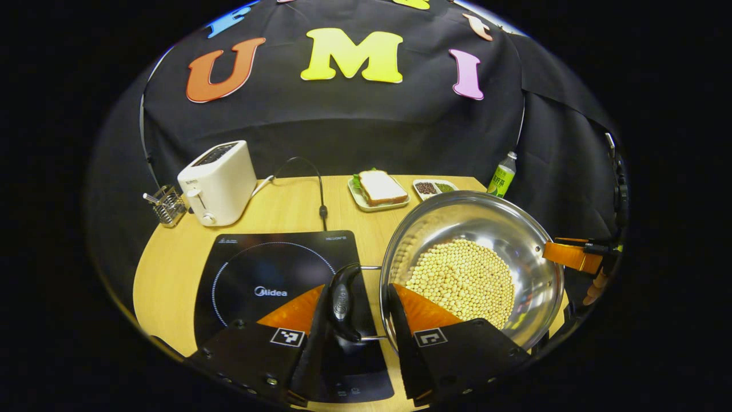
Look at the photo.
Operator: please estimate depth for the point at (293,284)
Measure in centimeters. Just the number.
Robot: 22.5
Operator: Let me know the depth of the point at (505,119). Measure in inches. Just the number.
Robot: 23.3
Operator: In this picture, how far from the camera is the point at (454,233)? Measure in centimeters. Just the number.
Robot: 24.4
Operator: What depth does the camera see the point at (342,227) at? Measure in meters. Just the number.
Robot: 0.397
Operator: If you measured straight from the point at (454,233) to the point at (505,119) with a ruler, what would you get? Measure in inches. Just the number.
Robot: 33.9
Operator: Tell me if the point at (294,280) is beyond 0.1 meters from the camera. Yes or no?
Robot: yes
